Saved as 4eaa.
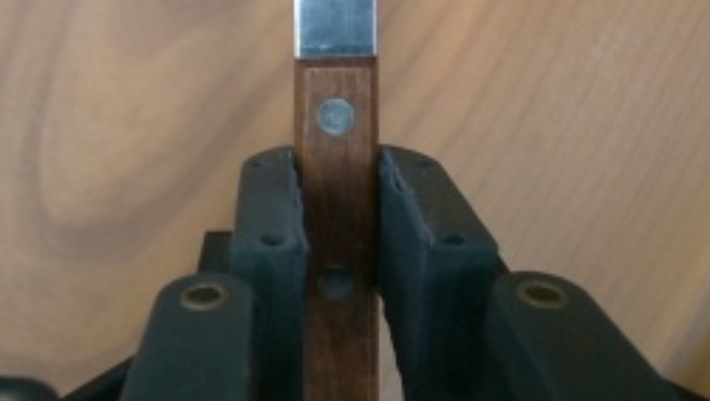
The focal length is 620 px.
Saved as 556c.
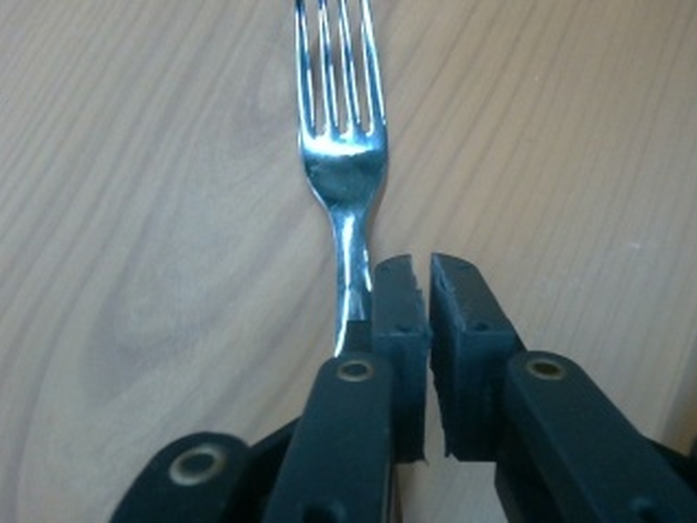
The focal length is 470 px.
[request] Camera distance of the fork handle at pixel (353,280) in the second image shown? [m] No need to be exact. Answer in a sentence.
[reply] The camera is 0.11 m from the fork handle at pixel (353,280) in the second image shown.
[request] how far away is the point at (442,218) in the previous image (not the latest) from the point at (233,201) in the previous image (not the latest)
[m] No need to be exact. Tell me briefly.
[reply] Close to 0.06 m.
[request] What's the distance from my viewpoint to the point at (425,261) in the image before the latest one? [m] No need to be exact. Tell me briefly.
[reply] It's 0.08 m away.
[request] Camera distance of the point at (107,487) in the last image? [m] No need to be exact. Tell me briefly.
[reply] Roughly 0.13 m from the viewpoint.
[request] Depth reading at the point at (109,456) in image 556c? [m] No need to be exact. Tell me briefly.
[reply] It's 0.13 m away.
